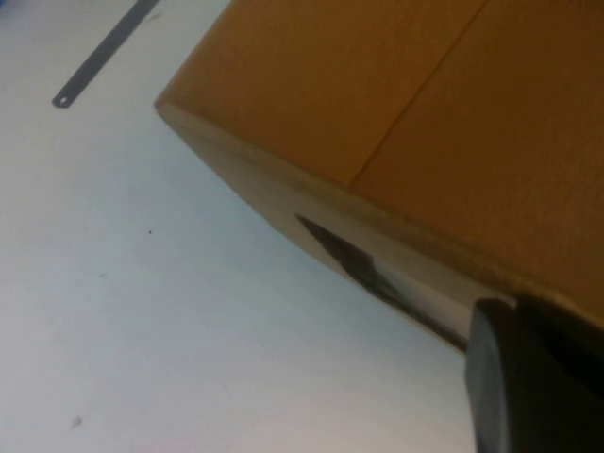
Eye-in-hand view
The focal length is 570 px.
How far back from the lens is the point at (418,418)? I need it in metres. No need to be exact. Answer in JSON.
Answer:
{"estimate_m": 0.37}
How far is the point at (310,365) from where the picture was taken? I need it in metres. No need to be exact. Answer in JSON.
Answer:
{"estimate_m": 0.40}
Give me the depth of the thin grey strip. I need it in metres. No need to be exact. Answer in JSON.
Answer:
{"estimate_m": 0.65}
